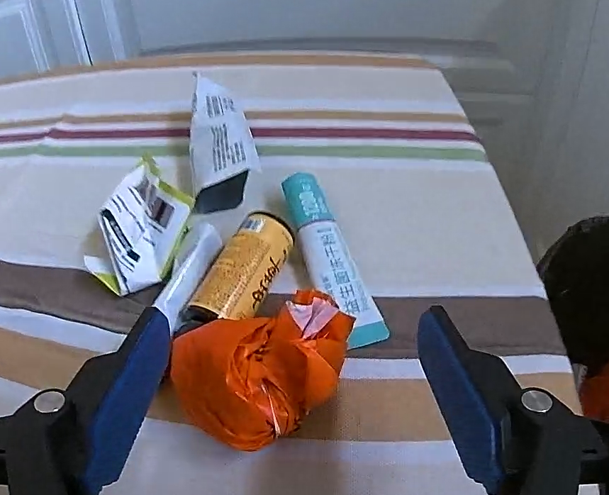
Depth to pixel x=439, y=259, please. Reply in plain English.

The camera is 18.4 centimeters from pixel x=439, y=259.

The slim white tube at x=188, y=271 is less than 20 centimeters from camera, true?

Yep

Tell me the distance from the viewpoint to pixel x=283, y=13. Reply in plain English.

56.9 centimeters or so.

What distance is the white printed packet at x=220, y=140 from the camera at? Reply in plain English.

About 21.1 centimeters.

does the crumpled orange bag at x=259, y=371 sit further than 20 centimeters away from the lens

Nope

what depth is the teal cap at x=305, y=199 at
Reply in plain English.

It's 19.2 centimeters away.

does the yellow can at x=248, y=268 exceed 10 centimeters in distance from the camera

Yep

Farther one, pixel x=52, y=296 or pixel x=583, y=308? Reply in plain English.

Looks like pixel x=583, y=308.

